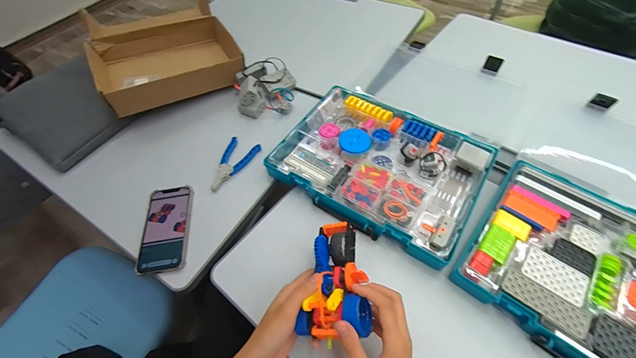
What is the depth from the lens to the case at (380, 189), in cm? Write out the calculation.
Opposite edges: (290, 131), (472, 211)
Physical span across the view ≈ 37.7 cm
Span in pixels = √((472 - 290)² + (211 - 131)²) = 199 px
Focal length ≈ 280 px
Distance from the camera = focal length · physical span / span in pixels = 280 · 37.7 / 199 = 53.0 cm
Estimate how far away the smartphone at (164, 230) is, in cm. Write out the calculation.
Opposite edges: (169, 188), (159, 272)
Physical span across the view ≈ 15.0 cm
Span in pixels = √((169 - 159)² + (272 - 188)²) = 85 px
Distance from the camera = focal length · physical span / span in pixels = 280 · 15.0 / 85 = 49.4 cm
